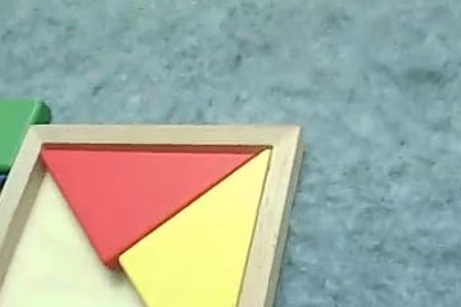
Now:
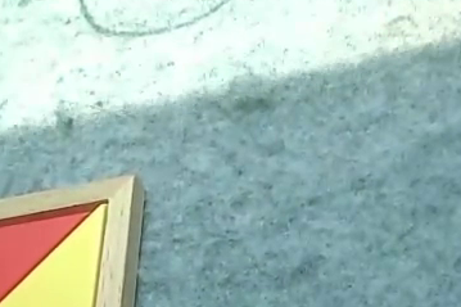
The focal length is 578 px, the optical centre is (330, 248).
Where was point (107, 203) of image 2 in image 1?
[271, 149]
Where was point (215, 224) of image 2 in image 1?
[370, 189]
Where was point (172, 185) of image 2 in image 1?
[332, 143]
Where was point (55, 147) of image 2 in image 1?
[221, 81]
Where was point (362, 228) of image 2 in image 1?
out of view
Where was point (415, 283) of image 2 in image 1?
out of view
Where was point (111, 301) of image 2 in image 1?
[266, 245]
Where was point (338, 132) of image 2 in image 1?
out of view
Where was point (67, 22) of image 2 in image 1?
out of view
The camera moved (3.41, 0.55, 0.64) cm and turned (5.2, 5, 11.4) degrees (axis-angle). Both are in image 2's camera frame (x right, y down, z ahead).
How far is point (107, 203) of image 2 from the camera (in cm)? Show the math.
Same point in image 1: (271, 149)
Lens distortion: small
With the camera's turn undone = (271, 149) rotated by (-5.2, -5, -11.4) degrees = (207, 220)
Shift in x = 207 - 107 = 100 px
Pixels from centre = 207 - 330 = -123 px
Depth = (focal length * move right - pixels from centre * move ahead) / shift = (578 * 3.41 - (-123) * 0.64) / 100 = (1970.98 - (-78.72)) / 100 = 2049.7 / 100 = 20.5 cm
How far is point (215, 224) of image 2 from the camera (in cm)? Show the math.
Same point in image 1: (370, 189)
Lens distortion: small
With the camera's turn undone = (370, 189) rotated by (-5.2, -5, -11.4) degrees = (313, 240)
Shift in x = 313 - 215 = 98 px
Pixels from centre = 313 - 330 = -17 px
Depth = (focal length * move right - pixels from centre * move ahead) / shift = (578 * 3.41 - (-17) * 0.64) / 98 = (1970.98 - (-10.88)) / 98 = 1981.86 / 98 = 20.2 cm
